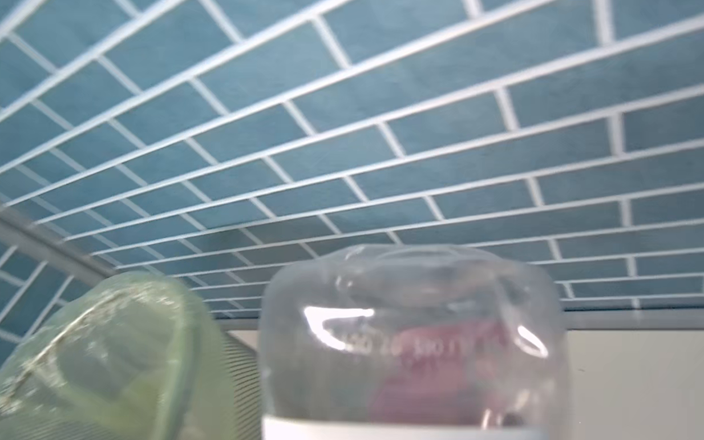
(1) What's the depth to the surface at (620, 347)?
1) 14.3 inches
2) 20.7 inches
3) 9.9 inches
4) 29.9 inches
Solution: 1) 14.3 inches
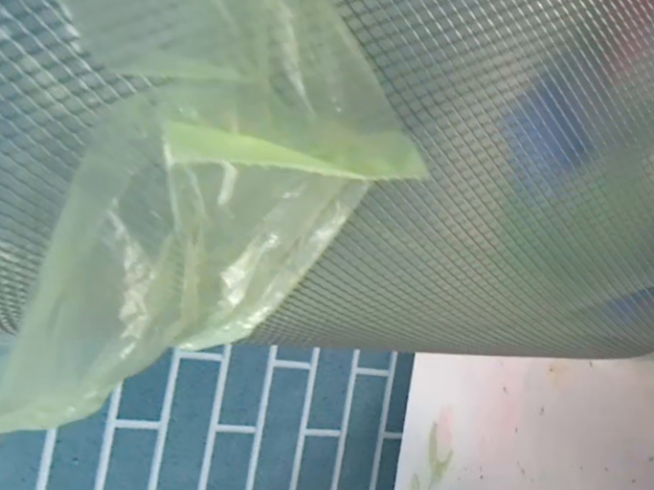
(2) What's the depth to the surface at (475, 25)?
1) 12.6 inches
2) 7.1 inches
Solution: 2) 7.1 inches
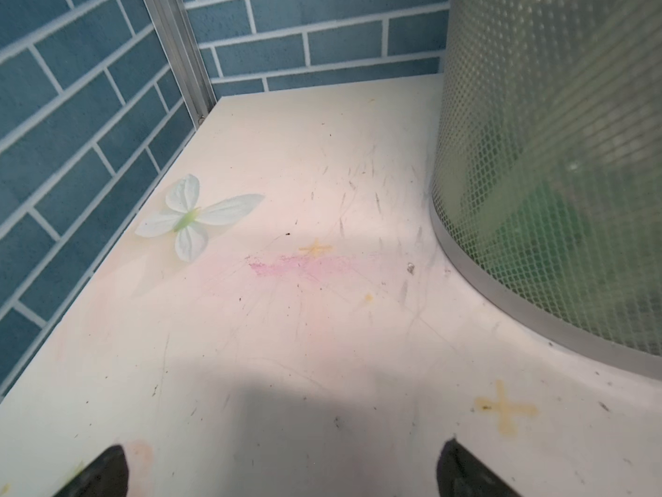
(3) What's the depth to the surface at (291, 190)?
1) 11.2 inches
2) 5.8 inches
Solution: 1) 11.2 inches
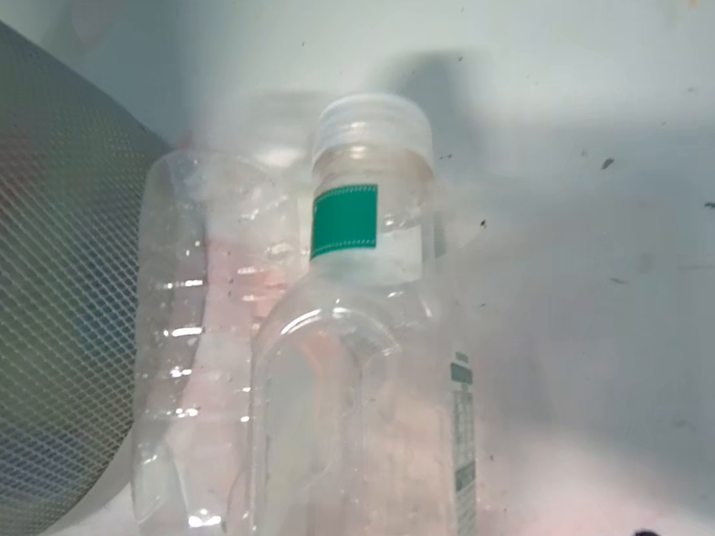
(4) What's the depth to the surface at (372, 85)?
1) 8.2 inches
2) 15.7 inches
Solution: 1) 8.2 inches
